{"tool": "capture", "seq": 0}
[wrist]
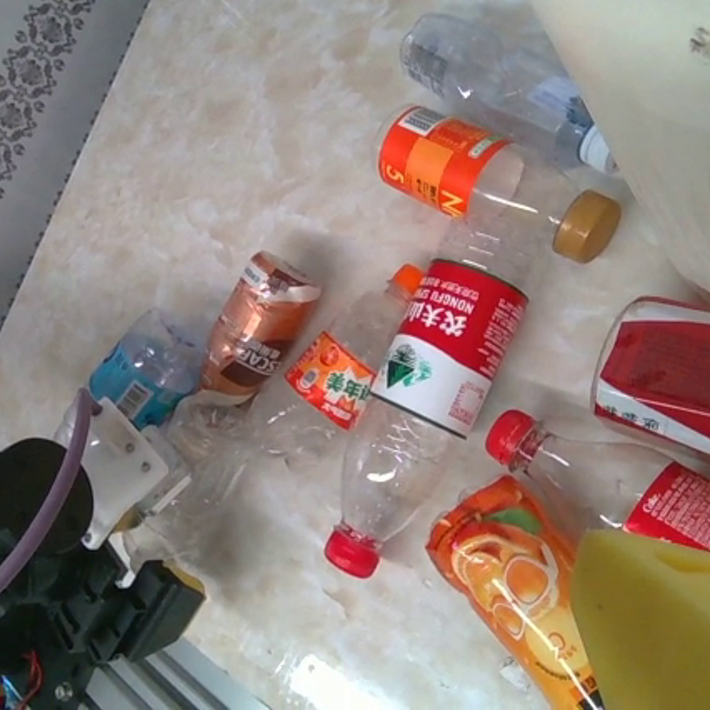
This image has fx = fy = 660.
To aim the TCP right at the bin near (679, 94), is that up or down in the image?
In the wrist camera image, pointing straight at the bin near (679, 94) requires the gripper to move up.
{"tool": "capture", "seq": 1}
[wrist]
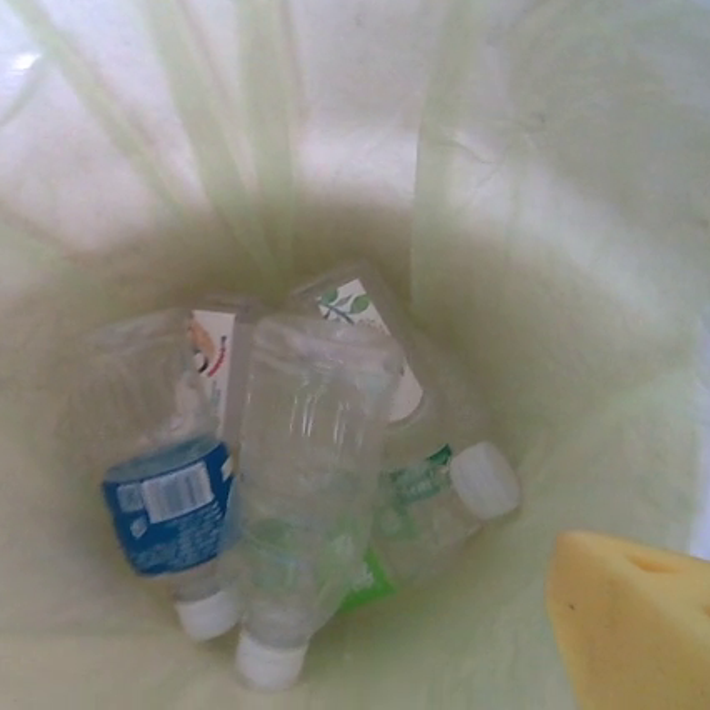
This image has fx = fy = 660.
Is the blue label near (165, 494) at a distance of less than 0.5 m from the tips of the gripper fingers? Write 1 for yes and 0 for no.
1
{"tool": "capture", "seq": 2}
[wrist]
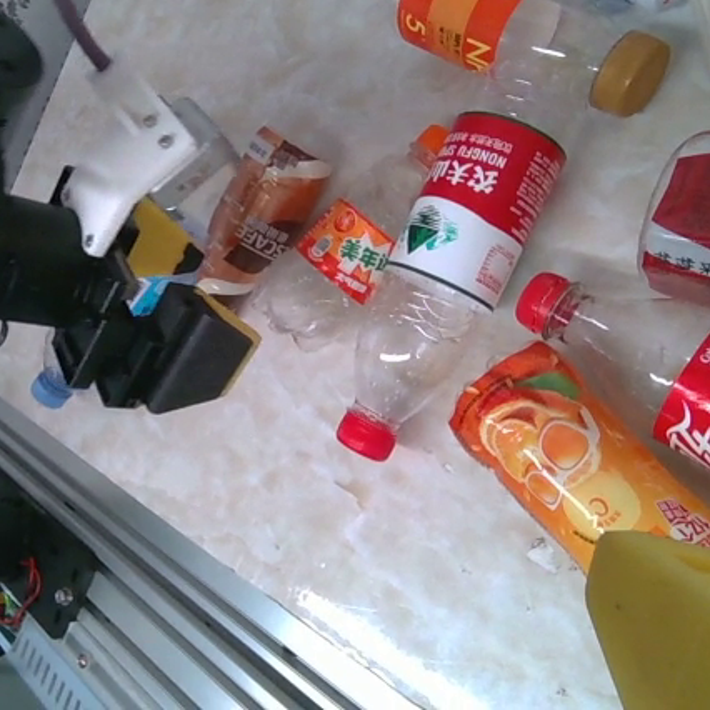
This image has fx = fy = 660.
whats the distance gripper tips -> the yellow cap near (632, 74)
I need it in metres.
Right now, the yellow cap near (632, 74) is 0.330 m from the gripper tips.
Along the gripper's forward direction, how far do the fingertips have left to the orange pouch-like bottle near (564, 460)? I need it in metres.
The orange pouch-like bottle near (564, 460) lies ahead of the gripper tips, along the gripper axis, by 0.152 m.
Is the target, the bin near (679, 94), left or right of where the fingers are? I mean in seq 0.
The side of the gripper that the bin near (679, 94) is on is the right.
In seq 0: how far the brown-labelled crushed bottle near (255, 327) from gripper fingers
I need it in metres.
From the end effector fingertips to the brown-labelled crushed bottle near (255, 327) it is 0.376 m.
